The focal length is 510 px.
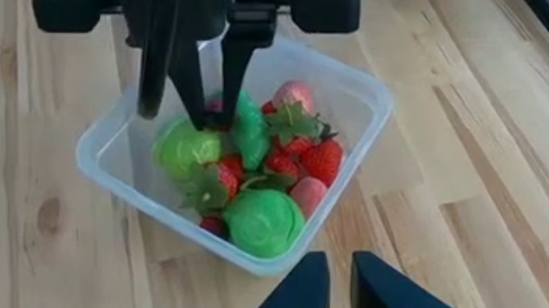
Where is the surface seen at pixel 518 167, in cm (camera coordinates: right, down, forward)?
(20.4, 1.2, 41.8)

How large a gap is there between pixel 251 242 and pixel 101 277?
0.12 meters

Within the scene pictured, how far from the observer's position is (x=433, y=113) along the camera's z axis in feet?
1.48

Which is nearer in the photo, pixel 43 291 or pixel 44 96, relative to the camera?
pixel 43 291

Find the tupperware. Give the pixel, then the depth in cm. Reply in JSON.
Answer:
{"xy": [365, 106], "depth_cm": 39.1}

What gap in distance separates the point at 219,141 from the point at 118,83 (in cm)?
14.3

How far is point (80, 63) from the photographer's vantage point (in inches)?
19.19

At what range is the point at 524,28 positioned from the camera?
519mm

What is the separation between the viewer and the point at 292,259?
0.33 meters

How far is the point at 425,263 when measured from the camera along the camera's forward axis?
369 millimetres

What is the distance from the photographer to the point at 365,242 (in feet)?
1.24

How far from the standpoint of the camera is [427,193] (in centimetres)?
40.4

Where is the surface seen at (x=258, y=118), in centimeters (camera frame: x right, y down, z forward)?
(-1.2, -2.7, 39.3)

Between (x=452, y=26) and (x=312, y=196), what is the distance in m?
0.27

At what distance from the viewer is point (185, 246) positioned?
0.38 m

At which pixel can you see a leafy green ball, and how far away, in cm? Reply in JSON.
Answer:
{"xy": [261, 221], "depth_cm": 33.6}

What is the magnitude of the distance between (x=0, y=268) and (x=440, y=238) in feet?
1.07

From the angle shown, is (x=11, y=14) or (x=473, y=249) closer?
(x=473, y=249)
